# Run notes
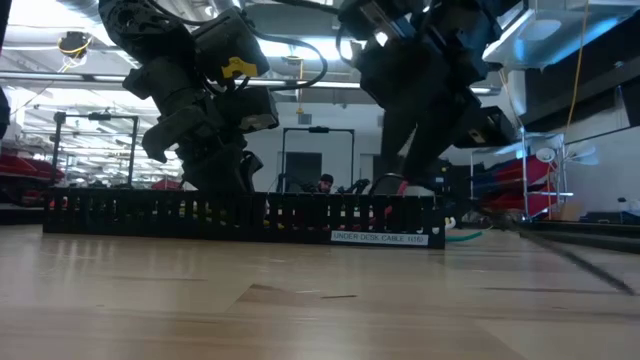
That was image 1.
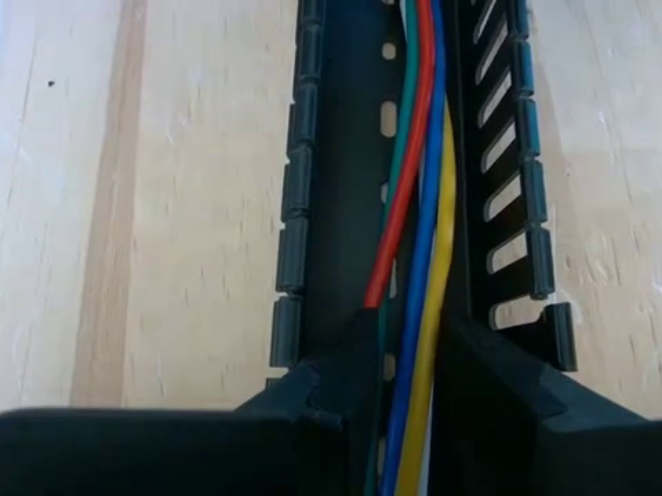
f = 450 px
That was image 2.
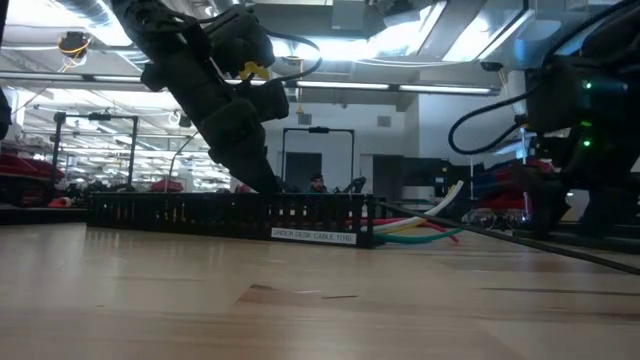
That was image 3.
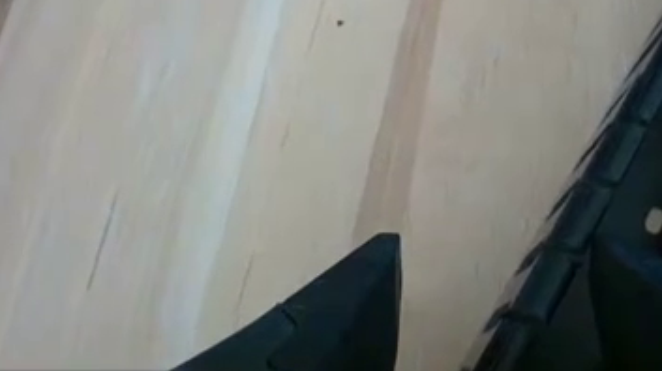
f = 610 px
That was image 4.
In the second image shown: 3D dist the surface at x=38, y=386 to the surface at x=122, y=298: 0.029 metres
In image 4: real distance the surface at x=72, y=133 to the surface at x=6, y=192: 0.020 metres
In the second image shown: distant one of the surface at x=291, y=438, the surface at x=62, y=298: the surface at x=62, y=298
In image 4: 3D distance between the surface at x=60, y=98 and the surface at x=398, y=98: 0.089 metres
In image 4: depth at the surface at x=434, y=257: 0.149 metres
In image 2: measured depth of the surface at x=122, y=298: 0.126 metres
